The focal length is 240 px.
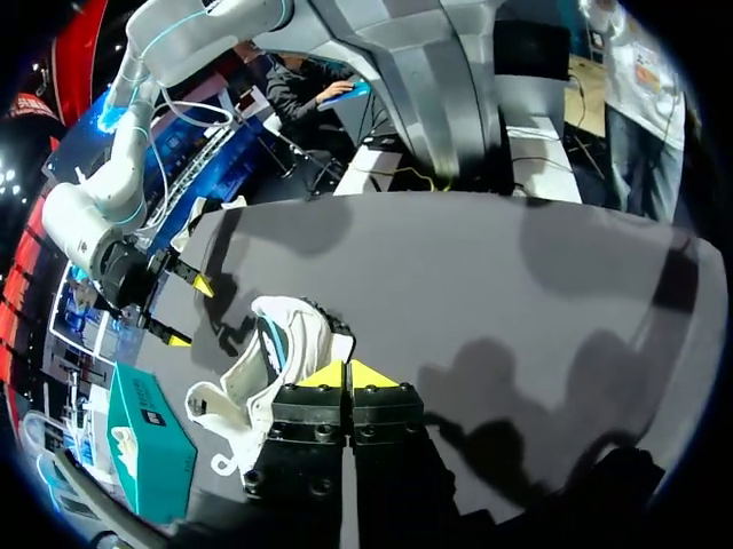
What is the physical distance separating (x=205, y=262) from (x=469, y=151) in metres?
0.824

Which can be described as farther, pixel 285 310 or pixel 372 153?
pixel 372 153

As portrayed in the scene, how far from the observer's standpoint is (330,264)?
0.387 metres

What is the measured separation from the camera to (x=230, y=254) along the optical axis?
0.556 meters

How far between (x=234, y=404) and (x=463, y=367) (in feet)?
0.835

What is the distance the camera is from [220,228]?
0.675 meters

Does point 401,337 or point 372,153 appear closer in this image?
point 401,337

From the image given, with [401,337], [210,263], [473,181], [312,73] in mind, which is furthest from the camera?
[312,73]

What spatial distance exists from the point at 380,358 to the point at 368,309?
0.069 meters

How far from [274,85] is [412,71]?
1.048 m

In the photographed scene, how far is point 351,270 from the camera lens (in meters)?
0.363

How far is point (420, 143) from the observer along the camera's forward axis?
0.615 metres

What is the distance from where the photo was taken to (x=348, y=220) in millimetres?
418

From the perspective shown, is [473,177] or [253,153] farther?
[253,153]

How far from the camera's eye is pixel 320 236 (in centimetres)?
43.2

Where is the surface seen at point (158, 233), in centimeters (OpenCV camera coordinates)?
(-184.1, -37.0, 165.4)

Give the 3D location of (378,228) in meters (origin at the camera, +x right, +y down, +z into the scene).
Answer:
(0.032, -0.073, 0.380)

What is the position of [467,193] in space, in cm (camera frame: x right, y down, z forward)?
(17.0, -12.4, 33.5)

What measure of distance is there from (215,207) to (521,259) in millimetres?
1872

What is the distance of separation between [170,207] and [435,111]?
2340 mm

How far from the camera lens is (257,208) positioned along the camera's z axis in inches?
24.10

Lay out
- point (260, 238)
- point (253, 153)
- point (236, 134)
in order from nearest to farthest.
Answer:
point (260, 238), point (236, 134), point (253, 153)

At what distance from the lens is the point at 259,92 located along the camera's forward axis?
3923 millimetres
